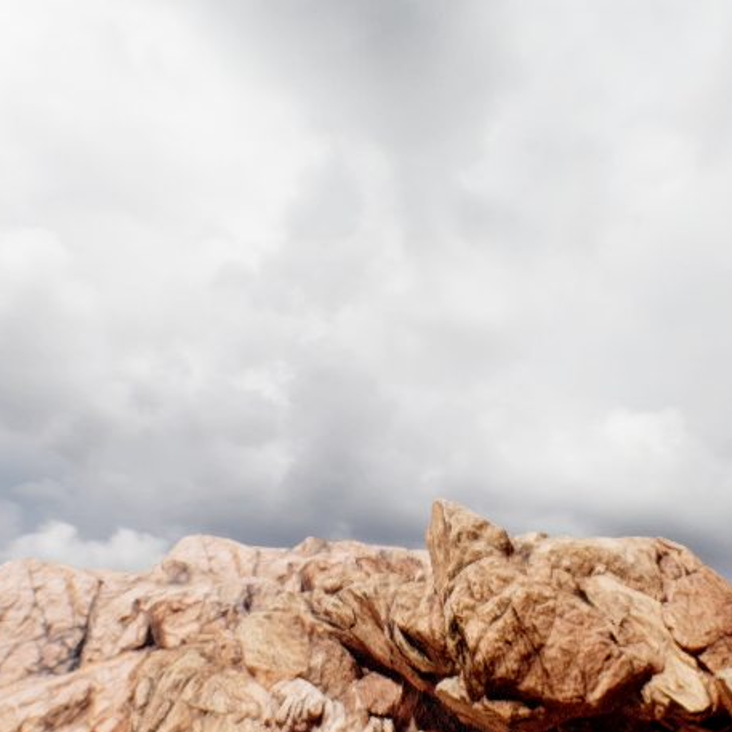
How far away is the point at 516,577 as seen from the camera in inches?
2621

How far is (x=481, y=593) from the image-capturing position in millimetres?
64884

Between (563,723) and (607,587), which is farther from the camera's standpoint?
(607,587)

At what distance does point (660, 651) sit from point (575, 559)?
1504 centimetres

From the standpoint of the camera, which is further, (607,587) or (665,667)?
(607,587)

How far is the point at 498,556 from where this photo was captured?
72.4 meters

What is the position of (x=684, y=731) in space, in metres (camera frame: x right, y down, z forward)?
(40.35, 47.10, 59.95)

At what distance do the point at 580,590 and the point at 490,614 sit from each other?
14.9 meters

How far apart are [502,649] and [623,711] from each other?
1900 centimetres

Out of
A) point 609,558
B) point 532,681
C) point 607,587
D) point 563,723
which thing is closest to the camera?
point 532,681

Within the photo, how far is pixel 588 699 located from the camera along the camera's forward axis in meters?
56.2

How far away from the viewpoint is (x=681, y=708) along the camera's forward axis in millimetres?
57909

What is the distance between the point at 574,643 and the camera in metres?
58.5

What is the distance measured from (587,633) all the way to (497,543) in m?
17.2

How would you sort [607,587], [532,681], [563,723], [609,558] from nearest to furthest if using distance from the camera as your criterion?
[532,681], [563,723], [607,587], [609,558]

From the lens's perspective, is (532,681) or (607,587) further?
(607,587)

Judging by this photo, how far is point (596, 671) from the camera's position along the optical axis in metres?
56.9

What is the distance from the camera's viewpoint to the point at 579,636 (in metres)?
59.2

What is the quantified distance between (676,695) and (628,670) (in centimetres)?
796

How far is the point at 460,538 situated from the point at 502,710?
21178 millimetres

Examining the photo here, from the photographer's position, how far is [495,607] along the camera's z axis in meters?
63.3

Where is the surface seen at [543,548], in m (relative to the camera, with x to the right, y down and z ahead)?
(27.50, 29.19, 74.97)

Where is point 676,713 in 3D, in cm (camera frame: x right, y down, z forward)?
(3932, 4484, 6001)
